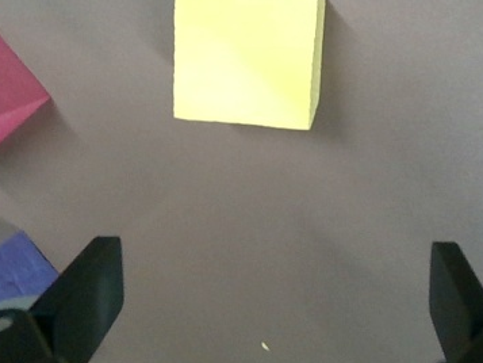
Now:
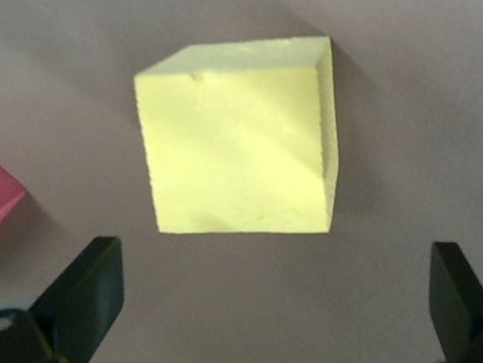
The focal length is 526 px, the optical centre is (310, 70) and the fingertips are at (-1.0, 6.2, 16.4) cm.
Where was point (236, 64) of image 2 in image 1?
out of view
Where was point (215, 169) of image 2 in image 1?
[227, 69]
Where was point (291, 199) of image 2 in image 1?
[283, 100]
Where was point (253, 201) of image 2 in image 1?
[253, 100]
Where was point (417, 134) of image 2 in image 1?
[387, 82]
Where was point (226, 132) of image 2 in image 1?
[241, 42]
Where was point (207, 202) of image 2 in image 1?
[216, 96]
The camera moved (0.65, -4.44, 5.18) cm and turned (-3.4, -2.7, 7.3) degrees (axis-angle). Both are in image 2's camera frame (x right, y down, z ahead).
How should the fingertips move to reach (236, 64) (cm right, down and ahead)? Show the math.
Same point in image 1: out of view, so can't triangulate
Depth by eye ≈ 18.6 cm
Right of the camera = (x - centre x) · depth / focal length = (236 - 310) · 18.6 / 526 = -2.6 cm
Down from the camera = (y - centre y) · depth / focal length = (64 - 70) · 18.6 / 526 = -0.2 cm
From the fingertips = (right, down, depth) - fingertips = (-2.6, -0.2, 18.6) - (-1.0, 6.2, 16.4) = (-1.6, -6.4, 2.2) cm
Between the fingers? no
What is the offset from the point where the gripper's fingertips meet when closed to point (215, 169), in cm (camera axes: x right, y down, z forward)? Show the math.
Same point in image 1: (227, 69)
Lens distortion: small
Corrected for the turn = (227, 69) rotated by (3.4, 2.7, -7.3) degrees = (251, 47)
Disparity in y = 47 - 169 = -122 px
Pixels from centre = 47 - 70 = -23 px
Depth = (focal length · move down - pixels from centre · move ahead) / disparity = (526 · (-4.44) - (-23) · 5.18) / (-122) = (-2335.44 - (-119.14)) / (-122) = -2216.3 / (-122) = 18.2 cm
Right of the camera = (x - centre x) · depth / focal length = (215 - 310) · 18.2 / 526 = -3.3 cm
Down from the camera = (y - centre y) · depth / focal length = (169 - 70) · 18.2 / 526 = 3.4 cm
From the fingertips = (right, down, depth) - fingertips = (-3.3, 3.4, 18.2) - (-1.0, 6.2, 16.4) = (-2.3, -2.8, 1.8) cm
Between the fingers? no
